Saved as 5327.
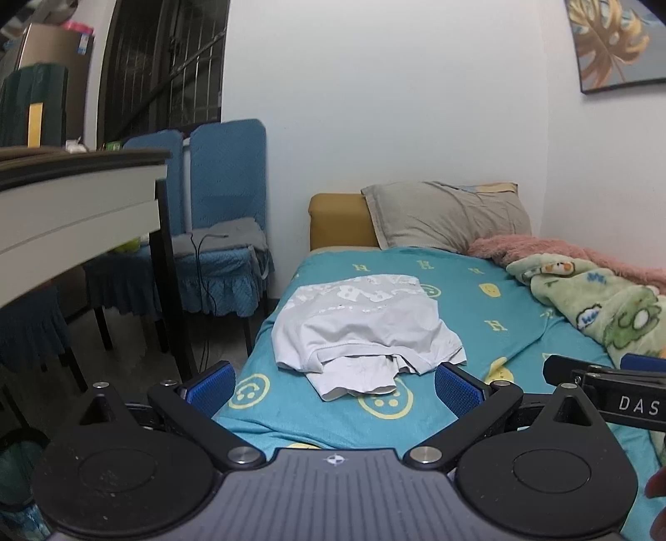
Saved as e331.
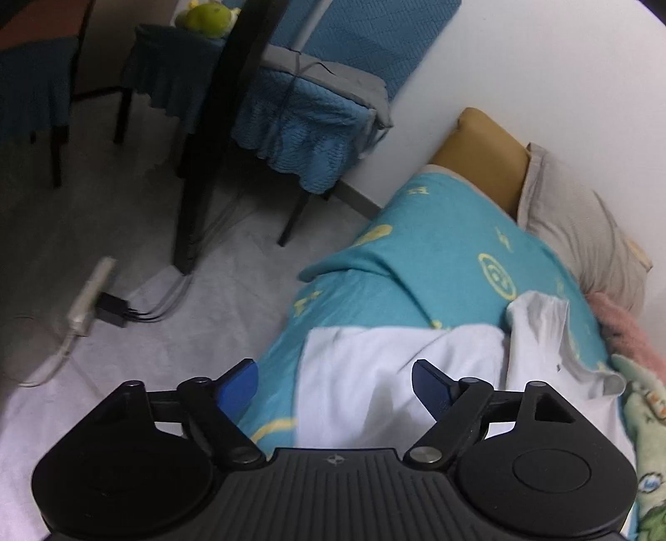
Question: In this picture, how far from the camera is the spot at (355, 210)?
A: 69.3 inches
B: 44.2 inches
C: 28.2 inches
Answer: B: 44.2 inches

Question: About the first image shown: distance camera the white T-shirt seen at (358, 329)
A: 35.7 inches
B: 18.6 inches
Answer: B: 18.6 inches

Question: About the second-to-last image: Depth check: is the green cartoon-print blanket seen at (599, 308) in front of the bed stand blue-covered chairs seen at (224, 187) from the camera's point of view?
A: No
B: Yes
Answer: B: Yes

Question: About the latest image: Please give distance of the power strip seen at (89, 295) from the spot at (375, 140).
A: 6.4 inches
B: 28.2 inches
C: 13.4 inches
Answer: B: 28.2 inches

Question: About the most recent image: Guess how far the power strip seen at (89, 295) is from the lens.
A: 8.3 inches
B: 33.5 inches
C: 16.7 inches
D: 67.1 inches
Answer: C: 16.7 inches

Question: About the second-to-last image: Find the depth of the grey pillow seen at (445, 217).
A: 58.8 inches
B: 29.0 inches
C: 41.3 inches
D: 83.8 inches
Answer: C: 41.3 inches

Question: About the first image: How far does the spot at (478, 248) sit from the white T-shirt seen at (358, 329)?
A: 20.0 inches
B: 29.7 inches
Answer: B: 29.7 inches

